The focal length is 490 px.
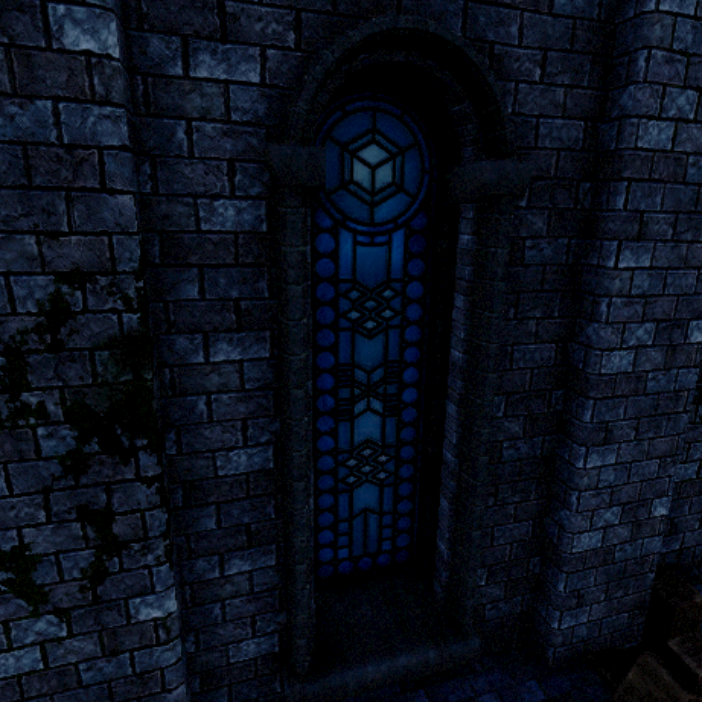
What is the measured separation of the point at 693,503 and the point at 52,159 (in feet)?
18.1

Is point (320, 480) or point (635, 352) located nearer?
point (635, 352)

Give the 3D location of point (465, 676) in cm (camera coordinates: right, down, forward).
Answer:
(97, 272, 402)

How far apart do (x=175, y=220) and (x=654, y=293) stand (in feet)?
10.2

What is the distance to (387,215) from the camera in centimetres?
341

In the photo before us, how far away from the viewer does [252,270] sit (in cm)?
285

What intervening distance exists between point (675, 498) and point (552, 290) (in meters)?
2.56

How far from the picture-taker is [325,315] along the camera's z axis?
349 cm

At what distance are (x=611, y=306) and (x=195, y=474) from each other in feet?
9.63

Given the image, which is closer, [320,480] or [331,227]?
[331,227]

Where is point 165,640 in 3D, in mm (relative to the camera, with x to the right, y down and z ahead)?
(-1116, 1753, 3031)

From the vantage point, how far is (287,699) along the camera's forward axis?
11.1ft

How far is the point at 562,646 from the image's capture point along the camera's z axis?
13.2ft

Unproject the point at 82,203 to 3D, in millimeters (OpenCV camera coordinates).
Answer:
(-1216, -676, 2309)

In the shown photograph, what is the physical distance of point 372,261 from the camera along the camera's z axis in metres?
3.47

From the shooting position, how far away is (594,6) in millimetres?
2923

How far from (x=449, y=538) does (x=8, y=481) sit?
111 inches

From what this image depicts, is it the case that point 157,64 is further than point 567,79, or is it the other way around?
point 567,79

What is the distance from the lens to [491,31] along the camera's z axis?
2.81 m

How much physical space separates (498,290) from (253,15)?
6.52 ft

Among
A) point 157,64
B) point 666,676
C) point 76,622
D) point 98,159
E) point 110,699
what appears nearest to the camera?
point 98,159

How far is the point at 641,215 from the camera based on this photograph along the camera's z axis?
308 centimetres

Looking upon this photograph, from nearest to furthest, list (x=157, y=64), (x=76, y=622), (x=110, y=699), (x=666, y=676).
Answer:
(x=157, y=64)
(x=76, y=622)
(x=110, y=699)
(x=666, y=676)
